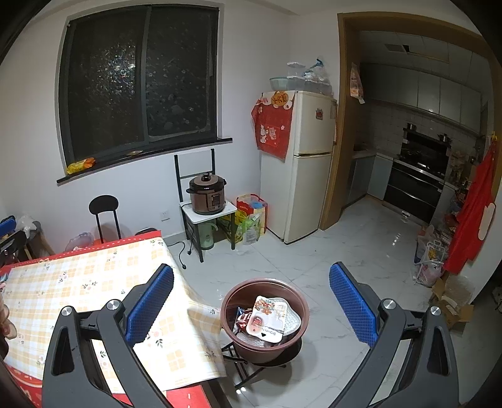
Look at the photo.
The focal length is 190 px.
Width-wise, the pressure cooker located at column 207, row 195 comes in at 0.273 m.
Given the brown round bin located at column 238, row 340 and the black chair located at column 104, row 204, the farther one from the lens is the black chair.
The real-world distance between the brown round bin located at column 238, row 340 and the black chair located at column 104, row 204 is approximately 1.176 m.
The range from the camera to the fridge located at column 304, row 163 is 1.457 m.
